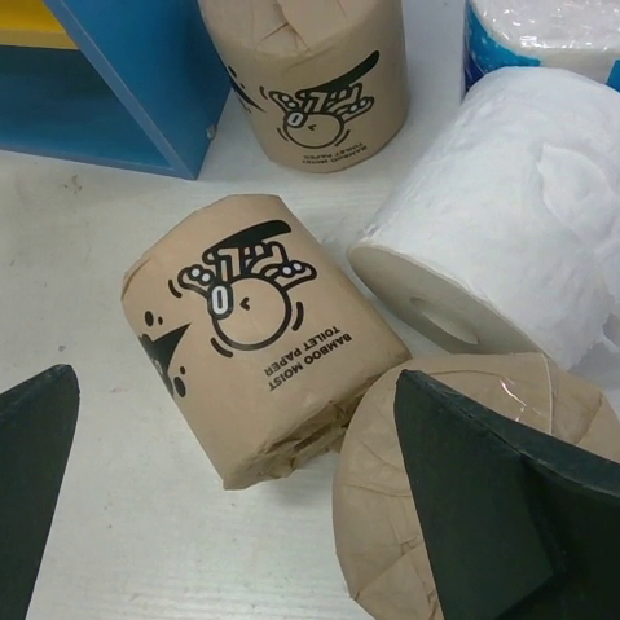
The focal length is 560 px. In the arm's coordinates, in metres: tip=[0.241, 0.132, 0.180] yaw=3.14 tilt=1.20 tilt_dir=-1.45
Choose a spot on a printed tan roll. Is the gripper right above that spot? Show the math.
Printed tan roll: at (271, 344)
Going straight down, the gripper lands at: (300, 414)
Offset right in the picture ≈ -0.012 m
Offset up in the picture ≈ 0.029 m
Picture right, in the arm's axes = (cos(yaw), sin(yaw)) = (cos(3.14), sin(3.14)) = (-1.000, 0.002)
Picture up, in the arm's axes = (-sin(yaw), cos(yaw)) = (-0.002, -1.000)
Move = offset right × picture right + offset up × picture up = -0.012 × (-1.000, 0.002) + 0.029 × (-0.002, -1.000) = (0.012, -0.029) m
Target = tip + move = (0.241, 0.132) + (0.012, -0.029) = (0.253, 0.103) m
Distance to move = √(0.012² + (-0.029)²) = 0.031 m
Lined up (within 0.02 m)? 0.031 ≥ 0.02, so no
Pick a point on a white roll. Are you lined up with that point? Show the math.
White roll: at (502, 250)
Going straight down, the gripper lands at: (300, 414)
Offset right in the picture ≈ 0.081 m
Offset up in the picture ≈ 0.057 m
Picture right, in the arm's axes = (cos(yaw), sin(yaw)) = (cos(3.14), sin(3.14)) = (-1.000, 0.002)
Picture up, in the arm's axes = (-sin(yaw), cos(yaw)) = (-0.002, -1.000)
Move = offset right × picture right + offset up × picture up = 0.081 × (-1.000, 0.002) + 0.057 × (-0.002, -1.000) = (-0.081, -0.057) m
Target = tip + move = (0.241, 0.132) + (-0.081, -0.057) = (0.160, 0.075) m
Distance to move = √((-0.081)² + (-0.057)²) = 0.099 m
Lined up (within 0.02 m)? 0.099 ≥ 0.02, so no
